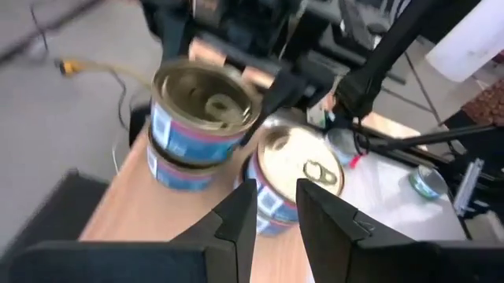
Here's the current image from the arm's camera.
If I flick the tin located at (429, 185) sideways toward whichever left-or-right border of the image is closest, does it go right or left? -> right
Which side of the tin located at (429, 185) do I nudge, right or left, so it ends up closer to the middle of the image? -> right
